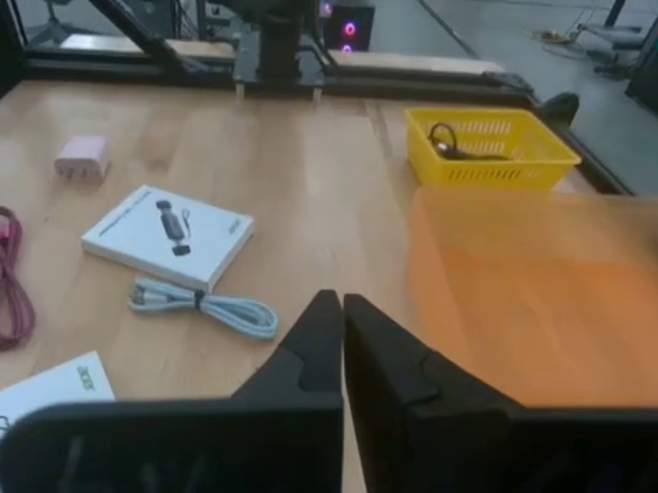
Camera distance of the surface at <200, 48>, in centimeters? 68.5 centimeters
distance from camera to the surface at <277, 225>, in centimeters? 40.9 centimeters
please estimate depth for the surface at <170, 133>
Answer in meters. 0.510 meters
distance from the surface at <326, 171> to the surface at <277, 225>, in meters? 0.108 meters
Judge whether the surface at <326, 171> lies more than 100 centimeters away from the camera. No
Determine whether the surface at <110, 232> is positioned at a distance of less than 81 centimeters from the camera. Yes
